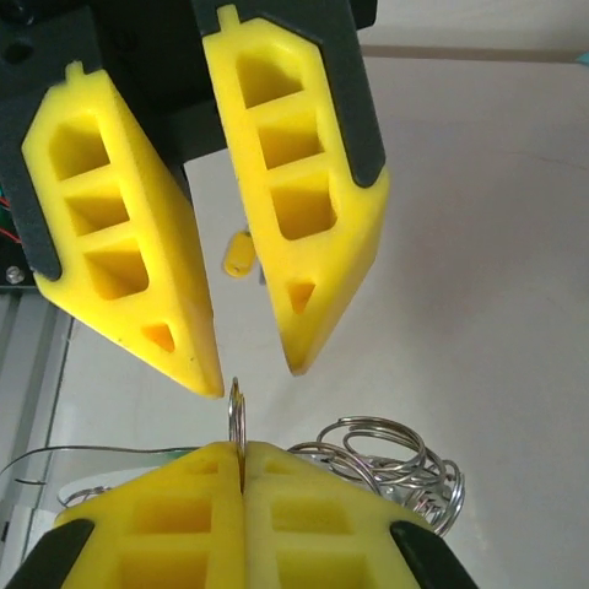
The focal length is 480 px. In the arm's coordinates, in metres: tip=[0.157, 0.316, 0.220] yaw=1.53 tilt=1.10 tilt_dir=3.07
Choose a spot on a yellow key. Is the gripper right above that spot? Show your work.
Yellow key: pixel (238, 254)
Spot straight below the gripper: (217, 581)
Offset right in the image ≈ 0.010 m
Offset up in the image ≈ 0.230 m
Image right, in the arm's axes = (cos(yaw), sin(yaw)) = (cos(1.53), sin(1.53)) = (0.041, 0.999)
Image up, in the arm's axes = (-sin(yaw), cos(yaw)) = (-0.999, 0.041)
Move = offset right × image right + offset up × image up = 0.010 × (0.041, 0.999) + 0.230 × (-0.999, 0.041) = (-0.229, 0.019) m
New position = tip + move = (0.157, 0.316) + (-0.229, 0.019) = (-0.072, 0.335) m
Distance to move = √((-0.229)² + 0.019²) = 0.230 m
Lined up (within 0.02 m)? 0.230 ≥ 0.02, so no
